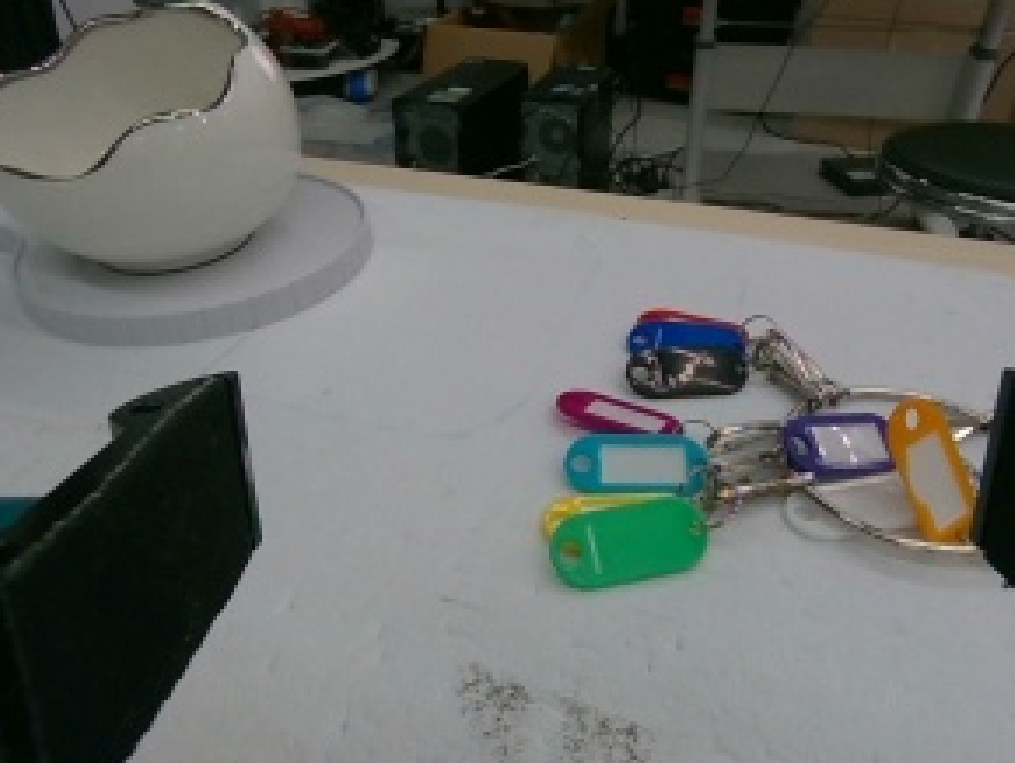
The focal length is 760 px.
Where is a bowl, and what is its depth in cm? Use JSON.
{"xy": [131, 138], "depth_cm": 28.6}
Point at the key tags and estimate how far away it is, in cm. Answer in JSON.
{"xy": [652, 467], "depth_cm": 25.0}
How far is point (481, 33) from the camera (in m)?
2.313
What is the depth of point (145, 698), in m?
0.068
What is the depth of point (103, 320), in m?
0.318
